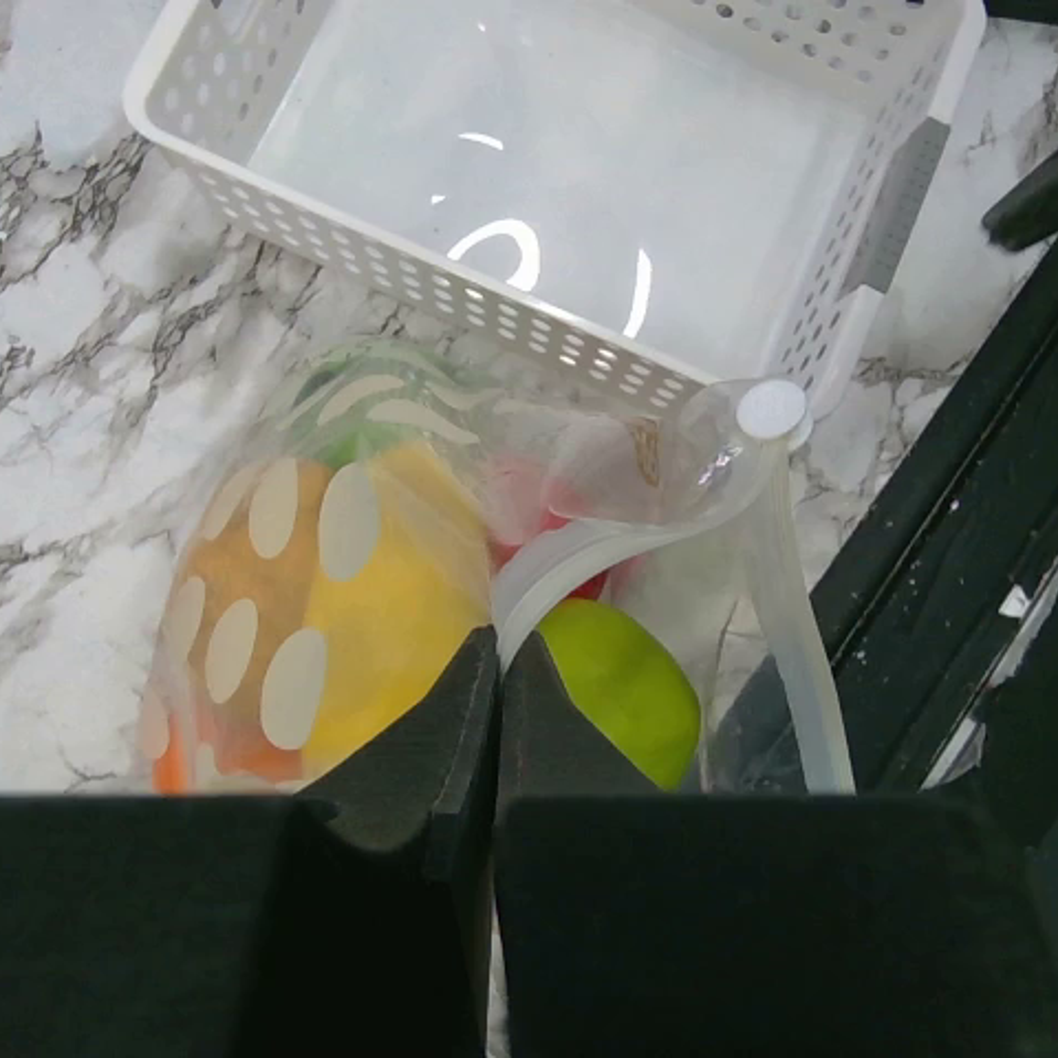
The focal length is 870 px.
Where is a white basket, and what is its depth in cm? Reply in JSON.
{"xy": [307, 111], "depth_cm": 41.0}
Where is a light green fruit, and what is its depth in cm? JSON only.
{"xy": [624, 682], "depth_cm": 23.8}
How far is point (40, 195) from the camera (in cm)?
39.6
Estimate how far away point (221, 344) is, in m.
0.40
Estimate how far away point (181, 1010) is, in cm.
2.8
